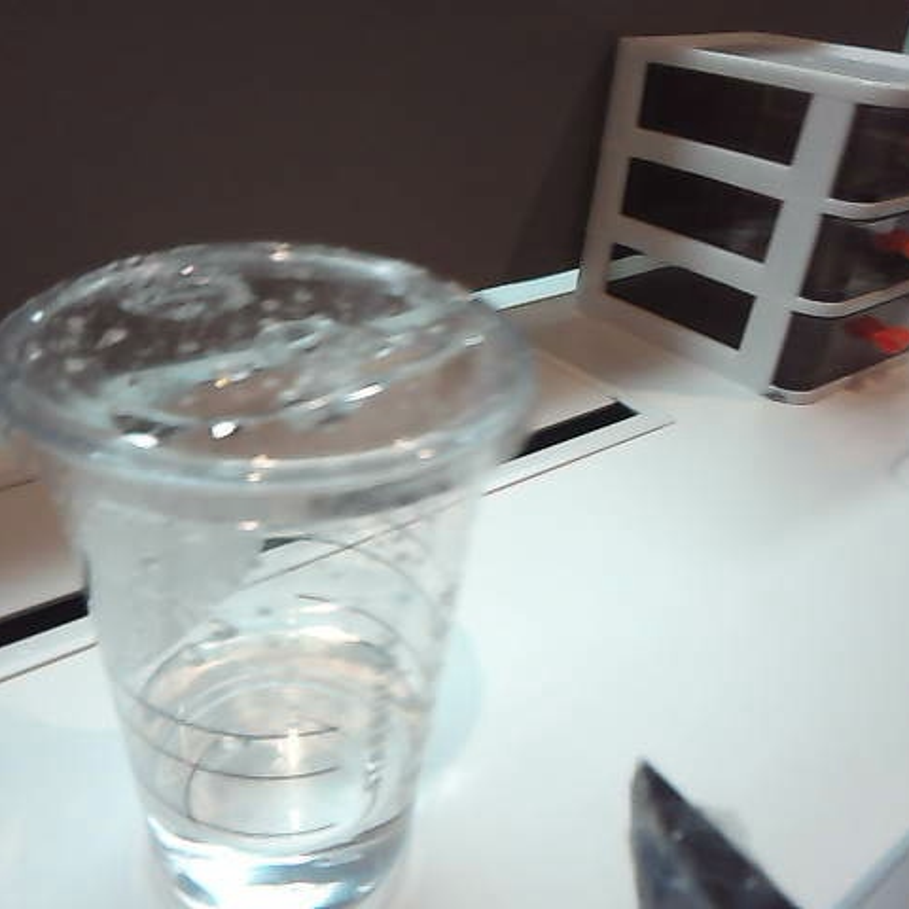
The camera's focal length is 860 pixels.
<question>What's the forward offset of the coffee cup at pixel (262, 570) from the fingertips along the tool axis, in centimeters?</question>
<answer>The approach depth from the fingertips to the coffee cup at pixel (262, 570) is about 4.4 centimeters.</answer>
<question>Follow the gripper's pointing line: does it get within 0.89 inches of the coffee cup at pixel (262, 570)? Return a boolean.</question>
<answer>true</answer>
